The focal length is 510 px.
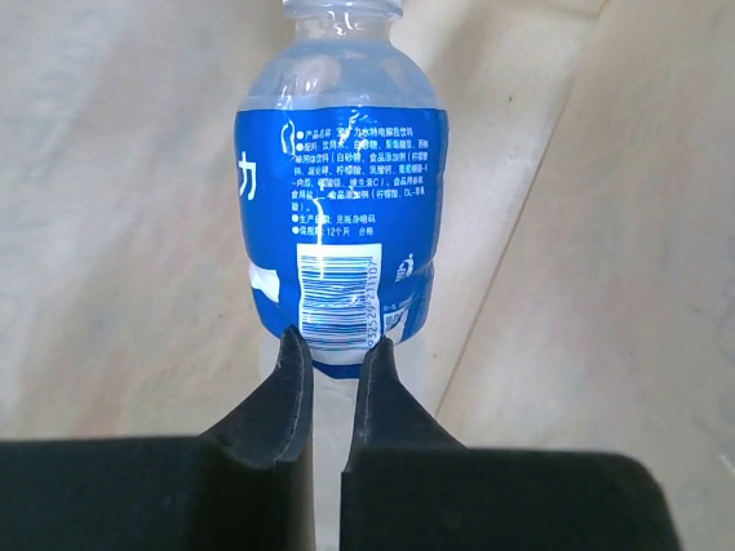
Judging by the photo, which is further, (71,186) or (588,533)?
(71,186)

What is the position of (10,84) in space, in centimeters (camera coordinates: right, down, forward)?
(-7.4, -3.9, 10.4)

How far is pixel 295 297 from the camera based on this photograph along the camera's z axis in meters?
0.13

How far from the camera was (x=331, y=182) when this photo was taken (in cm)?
12.1

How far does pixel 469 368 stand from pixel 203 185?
0.559ft

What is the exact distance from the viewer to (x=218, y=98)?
0.17m

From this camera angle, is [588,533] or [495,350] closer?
[588,533]

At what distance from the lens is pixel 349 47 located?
127 mm

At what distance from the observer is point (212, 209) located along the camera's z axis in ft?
0.69

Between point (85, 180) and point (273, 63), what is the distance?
61 mm

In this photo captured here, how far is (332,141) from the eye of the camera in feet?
0.39

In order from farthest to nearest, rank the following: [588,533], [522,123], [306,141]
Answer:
[522,123], [306,141], [588,533]

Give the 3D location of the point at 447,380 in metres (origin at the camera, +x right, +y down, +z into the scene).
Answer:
(0.046, 0.060, 0.291)

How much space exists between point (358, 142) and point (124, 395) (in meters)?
0.14

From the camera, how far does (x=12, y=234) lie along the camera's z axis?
0.13 metres

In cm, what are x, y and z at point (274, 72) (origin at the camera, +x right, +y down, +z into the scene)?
(-2.4, -5.2, 12.9)

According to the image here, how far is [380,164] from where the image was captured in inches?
4.78

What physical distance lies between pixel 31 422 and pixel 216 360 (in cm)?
10.7

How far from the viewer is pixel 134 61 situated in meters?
0.13

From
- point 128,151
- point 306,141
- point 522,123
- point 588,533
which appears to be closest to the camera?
point 588,533

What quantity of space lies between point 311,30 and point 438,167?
0.05 metres

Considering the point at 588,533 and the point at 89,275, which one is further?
the point at 89,275

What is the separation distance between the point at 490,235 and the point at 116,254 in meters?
0.19
